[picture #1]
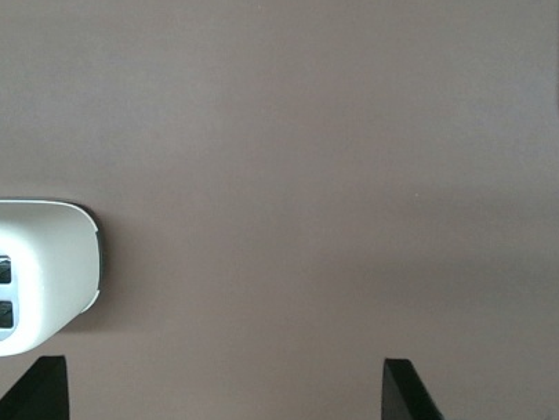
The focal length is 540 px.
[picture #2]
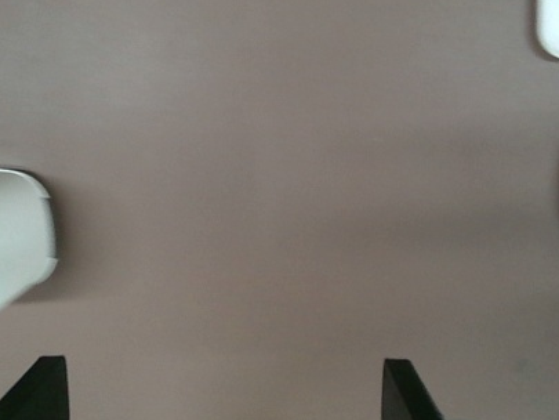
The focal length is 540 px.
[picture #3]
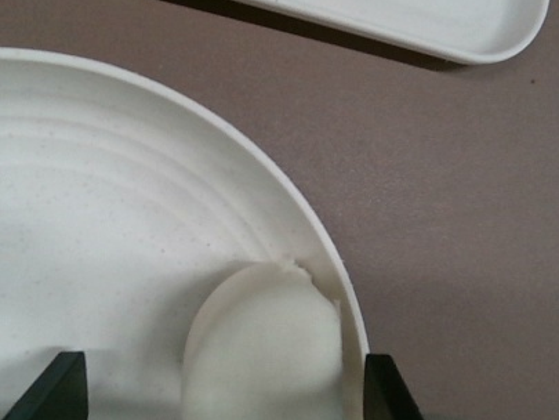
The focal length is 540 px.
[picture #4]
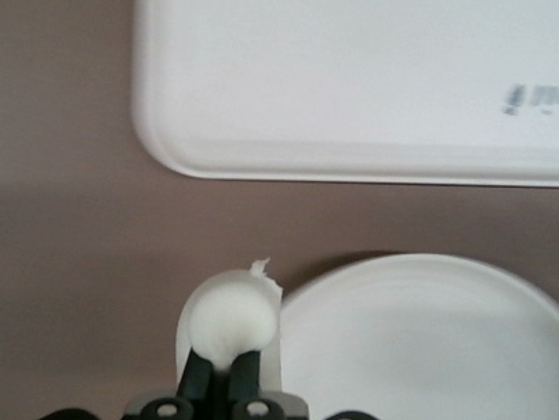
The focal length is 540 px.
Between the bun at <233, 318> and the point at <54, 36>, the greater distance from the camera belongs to the point at <54, 36>.
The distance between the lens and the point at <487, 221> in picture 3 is 8.2 in.
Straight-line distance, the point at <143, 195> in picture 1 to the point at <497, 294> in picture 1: 17.1 in.
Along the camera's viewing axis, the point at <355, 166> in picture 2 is 23.4 in out.
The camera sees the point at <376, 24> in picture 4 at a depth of 10.8 in.
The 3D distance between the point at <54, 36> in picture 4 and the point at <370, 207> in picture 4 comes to 7.4 in.
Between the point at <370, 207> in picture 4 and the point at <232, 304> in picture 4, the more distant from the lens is the point at <370, 207> in picture 4.
